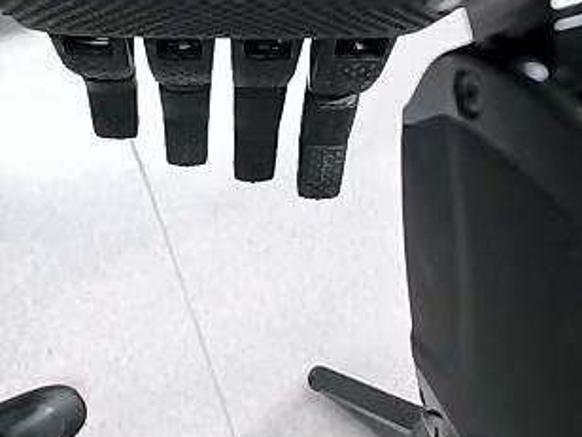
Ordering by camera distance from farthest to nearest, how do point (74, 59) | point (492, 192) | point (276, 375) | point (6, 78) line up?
point (276, 375) > point (6, 78) > point (74, 59) > point (492, 192)

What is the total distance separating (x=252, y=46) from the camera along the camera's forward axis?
0.128m

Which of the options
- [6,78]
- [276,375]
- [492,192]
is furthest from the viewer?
[276,375]

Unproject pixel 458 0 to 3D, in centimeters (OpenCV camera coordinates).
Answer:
(2.0, -2.7, 7.4)

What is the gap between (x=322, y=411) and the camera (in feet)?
2.483

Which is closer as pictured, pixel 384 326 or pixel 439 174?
pixel 439 174

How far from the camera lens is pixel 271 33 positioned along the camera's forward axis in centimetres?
9.3

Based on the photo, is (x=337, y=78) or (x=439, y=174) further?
(x=337, y=78)

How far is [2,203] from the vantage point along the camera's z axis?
0.550 meters

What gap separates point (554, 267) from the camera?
6.5 cm

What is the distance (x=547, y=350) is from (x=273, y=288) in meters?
0.656

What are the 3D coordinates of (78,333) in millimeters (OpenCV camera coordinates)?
(-228, 124, 592)

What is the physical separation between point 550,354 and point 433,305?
0.019 metres

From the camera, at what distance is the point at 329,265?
766mm

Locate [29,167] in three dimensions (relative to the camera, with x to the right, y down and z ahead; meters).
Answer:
(-0.271, -0.053, 0.564)

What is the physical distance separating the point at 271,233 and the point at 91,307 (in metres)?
0.238

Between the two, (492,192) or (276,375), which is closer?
(492,192)

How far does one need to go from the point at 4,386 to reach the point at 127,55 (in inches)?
20.95

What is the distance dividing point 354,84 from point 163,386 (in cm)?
57.1

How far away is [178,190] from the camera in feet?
2.151

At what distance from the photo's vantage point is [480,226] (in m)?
0.072

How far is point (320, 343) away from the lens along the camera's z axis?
0.757 m
